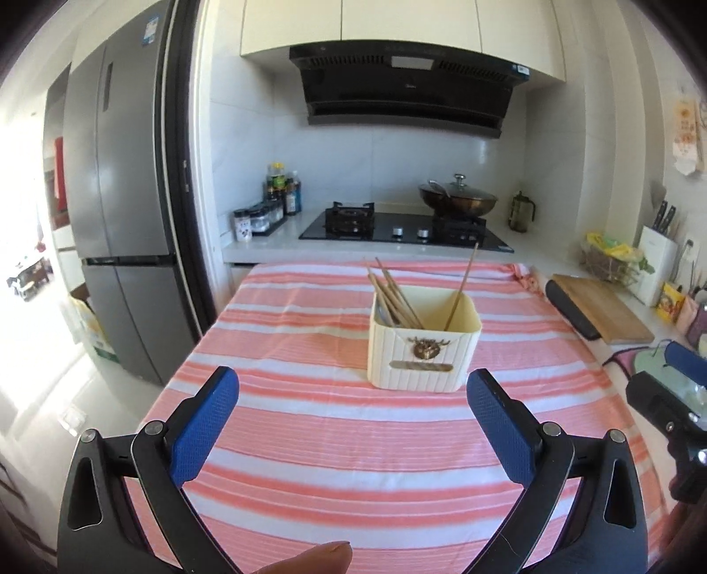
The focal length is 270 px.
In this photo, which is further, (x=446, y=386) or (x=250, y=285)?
(x=250, y=285)

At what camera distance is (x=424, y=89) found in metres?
0.851

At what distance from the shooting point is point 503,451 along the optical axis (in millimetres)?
69

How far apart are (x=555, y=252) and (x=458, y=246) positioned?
0.470 metres

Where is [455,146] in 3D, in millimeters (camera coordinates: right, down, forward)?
(494, -693, 1095)

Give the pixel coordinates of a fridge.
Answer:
(120, 220)

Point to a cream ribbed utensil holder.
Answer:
[422, 353]

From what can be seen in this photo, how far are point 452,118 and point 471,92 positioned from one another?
163 mm

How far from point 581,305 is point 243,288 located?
2.887 feet

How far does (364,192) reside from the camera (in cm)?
125.5

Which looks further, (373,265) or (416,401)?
(373,265)

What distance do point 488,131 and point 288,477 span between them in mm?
1366

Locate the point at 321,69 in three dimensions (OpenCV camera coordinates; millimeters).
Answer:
(-119, -881, 805)

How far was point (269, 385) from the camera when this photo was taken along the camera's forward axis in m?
0.410

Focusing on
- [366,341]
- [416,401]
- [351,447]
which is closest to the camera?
[351,447]

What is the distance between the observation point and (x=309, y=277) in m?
0.753

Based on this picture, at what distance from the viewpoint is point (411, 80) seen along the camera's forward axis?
0.824 meters

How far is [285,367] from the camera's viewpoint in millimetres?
449

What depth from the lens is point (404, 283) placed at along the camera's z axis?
2.339 ft

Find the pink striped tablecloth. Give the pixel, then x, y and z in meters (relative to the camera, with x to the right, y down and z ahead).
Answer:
(309, 442), at (-0.057, 0.201, 0.324)
